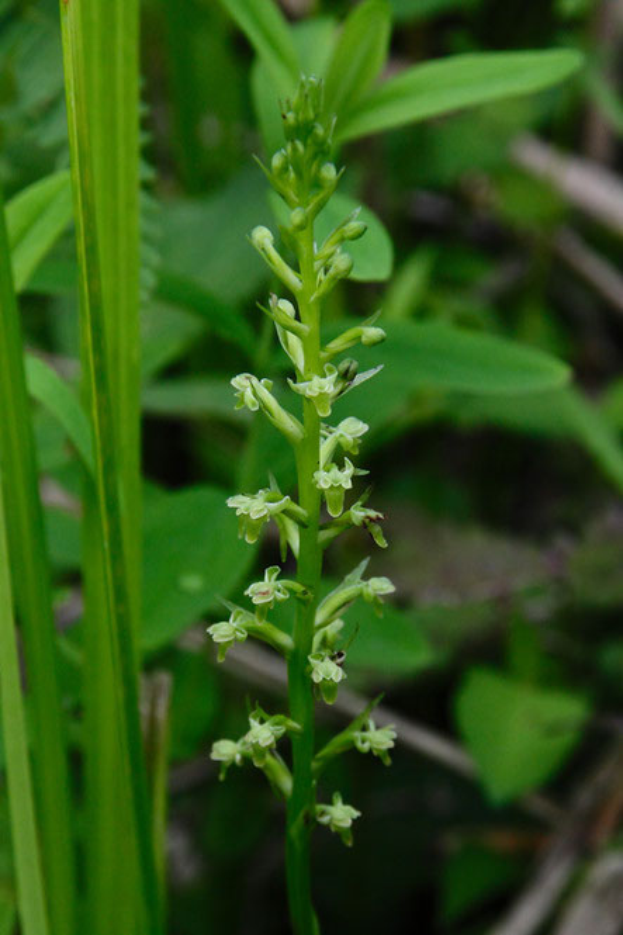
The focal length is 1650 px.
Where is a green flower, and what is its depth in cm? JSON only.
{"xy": [256, 511], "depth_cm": 29.0}
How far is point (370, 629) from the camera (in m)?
0.440
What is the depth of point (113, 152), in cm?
33.9
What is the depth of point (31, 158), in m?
0.473
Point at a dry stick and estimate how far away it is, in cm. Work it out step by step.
Position in the image: (383, 717)
Edges: (231, 653), (560, 813)
Span in the image = sqrt((560 - 231)^2 + (813 - 653)^2) = 366 px
Actual span: about 10.9 cm
Depth = focal length * actual span / span in the image = 1650 * 10.9 / 366 = 49.1 cm
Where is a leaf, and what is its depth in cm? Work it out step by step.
Position in the image: (456, 86)
Edges: (338, 128), (580, 55)
Span in the image = sqrt((580 - 338)^2 + (128 - 55)^2) = 253 px
Actual span: about 6.1 cm
Depth = focal length * actual span / span in the image = 1650 * 6.1 / 253 = 39.8 cm
